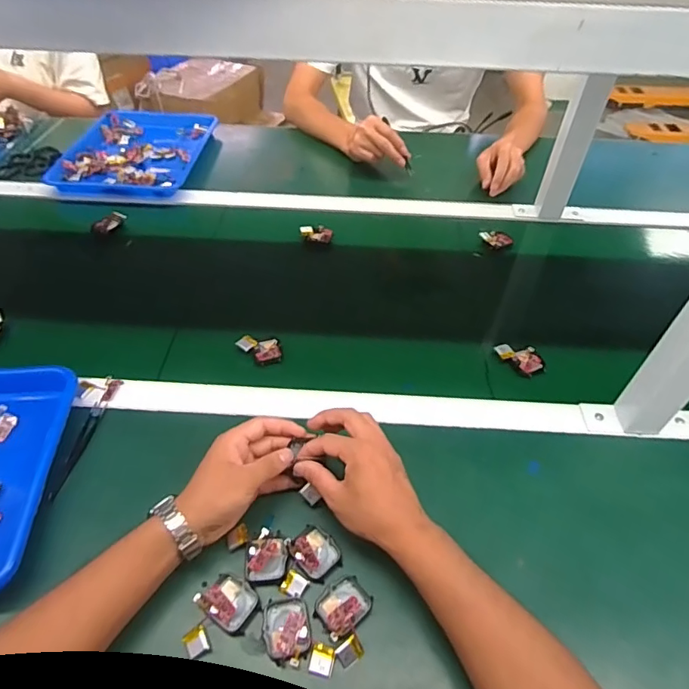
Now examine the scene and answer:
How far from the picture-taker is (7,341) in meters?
0.629

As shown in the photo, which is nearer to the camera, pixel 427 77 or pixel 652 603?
pixel 652 603

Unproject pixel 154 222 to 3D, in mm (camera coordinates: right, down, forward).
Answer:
(-315, -202, 814)

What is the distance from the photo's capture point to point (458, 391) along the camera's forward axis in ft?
1.927

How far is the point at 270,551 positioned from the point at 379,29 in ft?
1.388

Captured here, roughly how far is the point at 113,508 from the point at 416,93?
3.387 feet

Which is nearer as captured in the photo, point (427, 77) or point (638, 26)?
point (638, 26)

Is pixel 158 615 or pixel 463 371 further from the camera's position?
pixel 463 371

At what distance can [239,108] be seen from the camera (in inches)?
90.78

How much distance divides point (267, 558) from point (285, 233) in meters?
0.505

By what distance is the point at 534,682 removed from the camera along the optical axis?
33.8cm

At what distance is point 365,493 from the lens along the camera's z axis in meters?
0.420

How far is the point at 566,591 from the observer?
0.442m

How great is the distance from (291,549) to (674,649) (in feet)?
1.100

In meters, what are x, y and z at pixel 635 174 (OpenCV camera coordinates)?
(0.615, -0.359, 1.036)

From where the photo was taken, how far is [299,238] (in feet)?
2.579

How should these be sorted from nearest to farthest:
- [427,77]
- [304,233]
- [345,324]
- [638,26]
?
[638,26] < [304,233] < [345,324] < [427,77]

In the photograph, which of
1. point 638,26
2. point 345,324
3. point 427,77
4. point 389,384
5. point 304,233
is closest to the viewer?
point 638,26

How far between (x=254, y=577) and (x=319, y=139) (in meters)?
0.843

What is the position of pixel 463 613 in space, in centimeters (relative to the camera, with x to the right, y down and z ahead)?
(9.0, 20.4, 37.3)

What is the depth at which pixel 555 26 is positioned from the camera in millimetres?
306

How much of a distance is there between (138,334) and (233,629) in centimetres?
43.5

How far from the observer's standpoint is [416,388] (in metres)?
0.587
